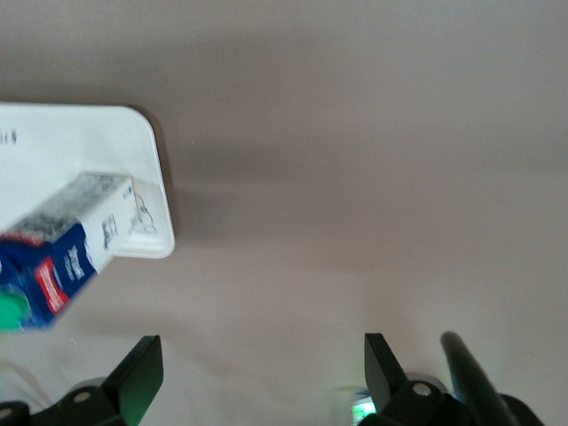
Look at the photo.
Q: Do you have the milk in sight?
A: yes
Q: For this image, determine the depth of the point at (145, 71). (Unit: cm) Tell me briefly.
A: 38 cm, roughly.
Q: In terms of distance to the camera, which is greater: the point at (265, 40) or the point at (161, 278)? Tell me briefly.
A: The point at (161, 278) lies farther out.
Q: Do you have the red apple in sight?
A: no
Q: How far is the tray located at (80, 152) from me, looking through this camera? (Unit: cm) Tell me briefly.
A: Roughly 44 cm from the viewpoint.
